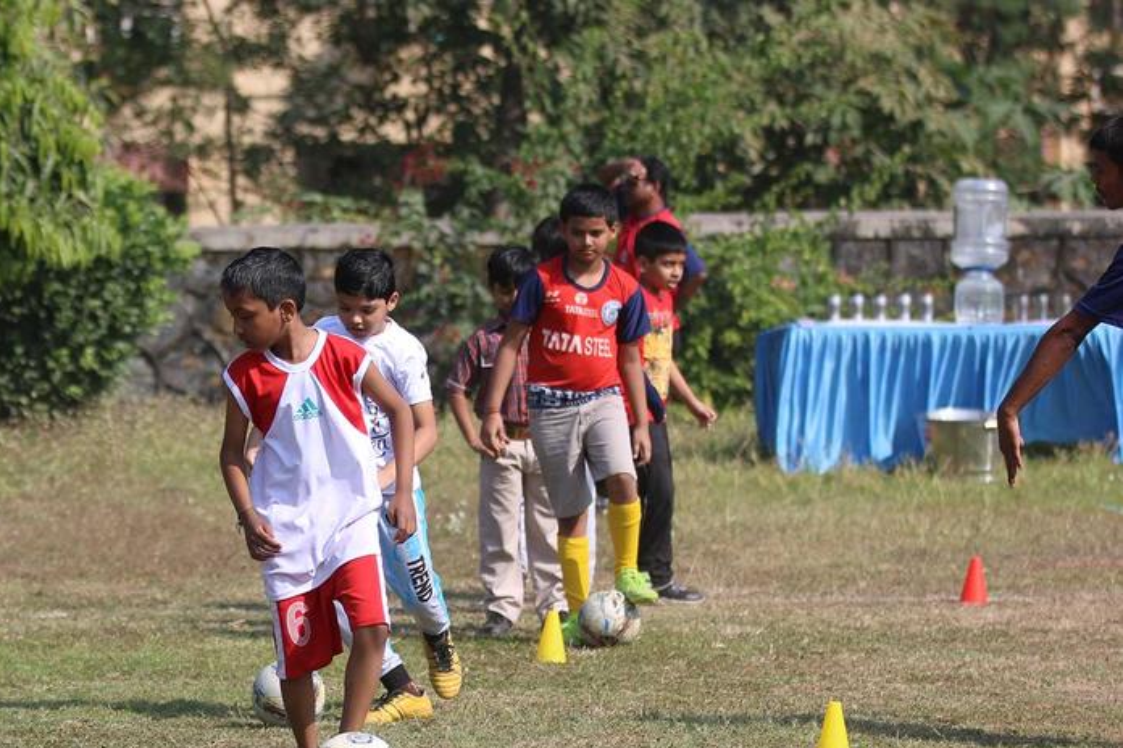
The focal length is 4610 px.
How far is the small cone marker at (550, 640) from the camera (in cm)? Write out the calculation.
Edges: (552, 609), (551, 664)
Actual span parallel to the image plane ≈ 22.7 cm
Span in the image = sqrt((552 - 551)^2 + (664 - 609)^2) = 55 px
Depth = focal length * actual span / span in the image = 4610 * 22.7 / 55 = 1902.7 cm
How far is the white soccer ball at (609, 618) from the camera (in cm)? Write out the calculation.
Edges: (577, 618), (641, 618)
Actual span parallel to the image plane ≈ 27.0 cm
Span in the image = 641 - 577 = 64 px
Depth = focal length * actual span / span in the image = 4610 * 27.0 / 64 = 1944.8 cm
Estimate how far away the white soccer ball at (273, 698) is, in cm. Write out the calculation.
Edges: (251, 694), (327, 694)
Actual span parallel to the image plane ≈ 26.8 cm
Span in the image = 327 - 251 = 76 px
Depth = focal length * actual span / span in the image = 4610 * 26.8 / 76 = 1625.6 cm
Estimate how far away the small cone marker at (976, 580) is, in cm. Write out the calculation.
Edges: (975, 554), (974, 606)
Actual span parallel to the image plane ≈ 24.8 cm
Span in the image = sqrt((975 - 974)^2 + (606 - 554)^2) = 52 px
Depth = focal length * actual span / span in the image = 4610 * 24.8 / 52 = 2198.6 cm
